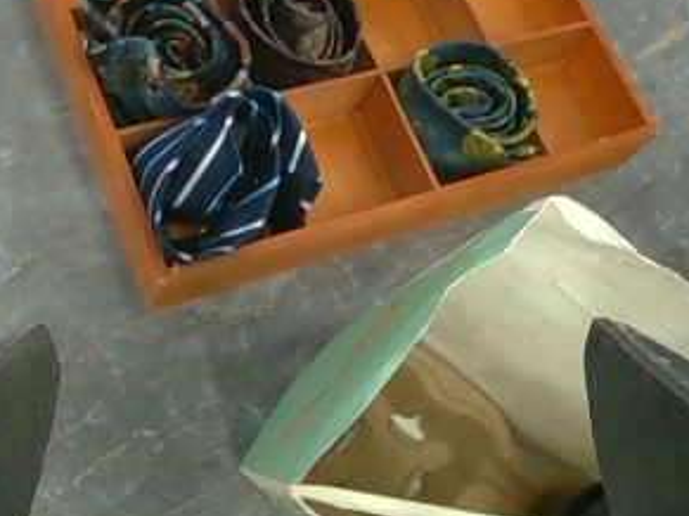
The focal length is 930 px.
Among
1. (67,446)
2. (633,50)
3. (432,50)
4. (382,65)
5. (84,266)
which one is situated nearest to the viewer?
(67,446)

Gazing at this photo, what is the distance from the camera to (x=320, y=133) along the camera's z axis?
23.02 inches

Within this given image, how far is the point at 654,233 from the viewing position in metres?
0.636

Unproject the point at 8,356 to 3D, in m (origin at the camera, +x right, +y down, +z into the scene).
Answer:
(-0.047, 0.014, 0.128)

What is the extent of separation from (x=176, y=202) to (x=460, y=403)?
180 millimetres

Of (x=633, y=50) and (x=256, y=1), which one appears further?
(x=633, y=50)

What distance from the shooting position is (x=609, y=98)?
632 mm

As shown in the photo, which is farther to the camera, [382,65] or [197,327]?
[382,65]

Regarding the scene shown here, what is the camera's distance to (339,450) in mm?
503

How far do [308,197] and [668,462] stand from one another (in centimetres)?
39.5

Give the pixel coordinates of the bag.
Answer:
(353, 391)

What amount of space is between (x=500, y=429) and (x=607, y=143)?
0.703 feet

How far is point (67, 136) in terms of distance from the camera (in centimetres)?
53.9

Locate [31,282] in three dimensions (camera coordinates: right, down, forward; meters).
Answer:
(-0.169, 0.013, 0.500)

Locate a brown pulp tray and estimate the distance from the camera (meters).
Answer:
(469, 455), 0.495 meters

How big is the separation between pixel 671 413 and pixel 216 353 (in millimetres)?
417

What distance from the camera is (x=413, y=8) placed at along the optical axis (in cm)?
64.3

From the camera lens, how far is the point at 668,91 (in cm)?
69.4

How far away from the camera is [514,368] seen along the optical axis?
433mm
